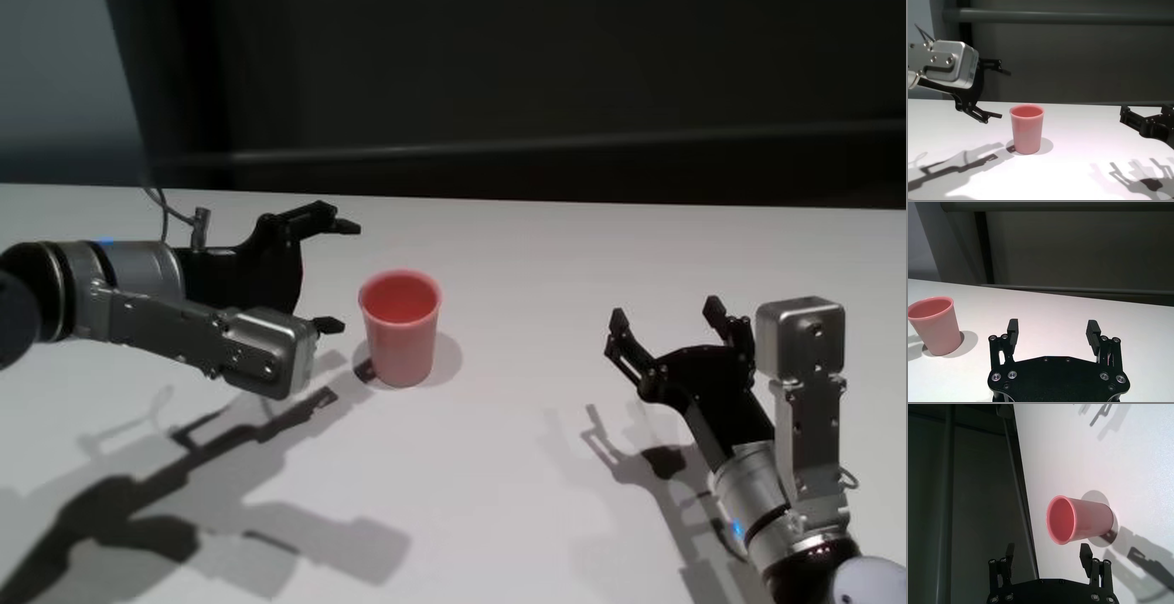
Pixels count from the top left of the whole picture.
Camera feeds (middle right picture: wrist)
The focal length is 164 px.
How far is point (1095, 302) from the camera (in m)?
0.430
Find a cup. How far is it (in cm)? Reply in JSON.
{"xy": [935, 324], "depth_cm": 24.3}
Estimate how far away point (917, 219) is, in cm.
51.8
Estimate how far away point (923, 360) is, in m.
0.270
